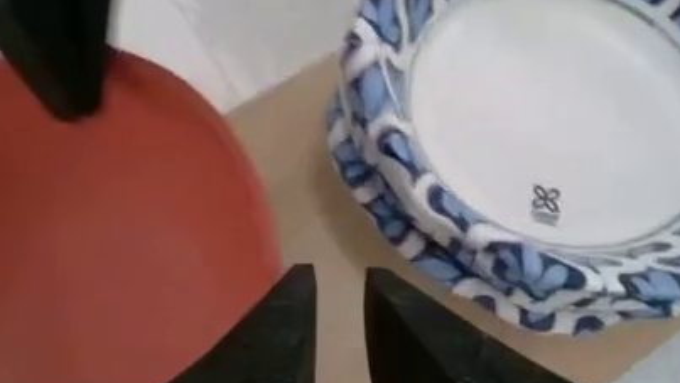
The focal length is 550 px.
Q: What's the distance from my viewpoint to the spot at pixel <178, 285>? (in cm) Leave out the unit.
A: 17.4
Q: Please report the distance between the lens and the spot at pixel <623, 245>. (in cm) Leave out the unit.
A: 21.5
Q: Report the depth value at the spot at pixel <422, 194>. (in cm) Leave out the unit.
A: 18.0
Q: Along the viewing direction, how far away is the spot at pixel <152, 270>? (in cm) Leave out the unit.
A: 17.6
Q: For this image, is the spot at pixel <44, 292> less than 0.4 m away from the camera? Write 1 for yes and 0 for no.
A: 1
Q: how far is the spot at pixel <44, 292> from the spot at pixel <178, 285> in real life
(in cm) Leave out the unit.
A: 4.8
